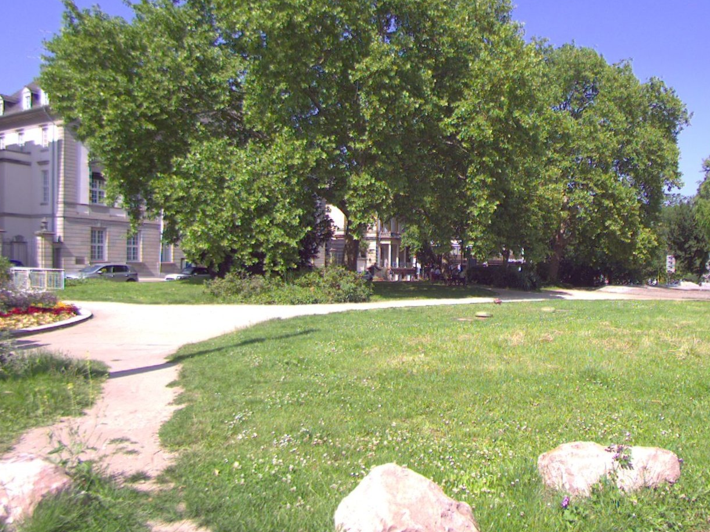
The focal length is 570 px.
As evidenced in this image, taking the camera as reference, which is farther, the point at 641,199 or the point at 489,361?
the point at 641,199

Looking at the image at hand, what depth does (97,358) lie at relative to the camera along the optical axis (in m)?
8.16

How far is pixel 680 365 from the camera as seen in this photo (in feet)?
21.9

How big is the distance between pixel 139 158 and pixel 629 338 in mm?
24098

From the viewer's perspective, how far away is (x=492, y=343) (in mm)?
7649

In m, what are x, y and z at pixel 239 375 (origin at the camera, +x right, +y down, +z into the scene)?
(-1.27, 1.19, 6.60)

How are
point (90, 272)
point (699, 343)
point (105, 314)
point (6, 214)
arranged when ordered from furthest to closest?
1. point (6, 214)
2. point (90, 272)
3. point (105, 314)
4. point (699, 343)

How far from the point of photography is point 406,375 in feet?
20.3

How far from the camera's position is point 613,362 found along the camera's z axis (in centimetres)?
663

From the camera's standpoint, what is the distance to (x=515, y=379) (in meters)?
5.90

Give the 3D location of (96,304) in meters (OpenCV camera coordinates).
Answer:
(-7.51, 1.09, 17.82)

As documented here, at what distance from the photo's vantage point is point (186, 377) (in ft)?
22.1

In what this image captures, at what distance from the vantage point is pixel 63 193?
51.8 meters

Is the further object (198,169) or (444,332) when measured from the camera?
(198,169)

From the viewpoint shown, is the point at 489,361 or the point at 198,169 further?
the point at 198,169

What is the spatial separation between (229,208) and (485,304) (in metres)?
10.7

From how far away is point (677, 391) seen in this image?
224 inches

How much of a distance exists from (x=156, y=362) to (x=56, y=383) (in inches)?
79.1

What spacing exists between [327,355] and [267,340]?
236 centimetres

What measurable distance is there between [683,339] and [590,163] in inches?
1391

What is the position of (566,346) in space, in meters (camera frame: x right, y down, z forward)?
(2.85, 1.03, 7.39)

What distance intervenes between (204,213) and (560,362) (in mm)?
19315

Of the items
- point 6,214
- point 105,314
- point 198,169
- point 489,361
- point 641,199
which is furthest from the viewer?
point 6,214
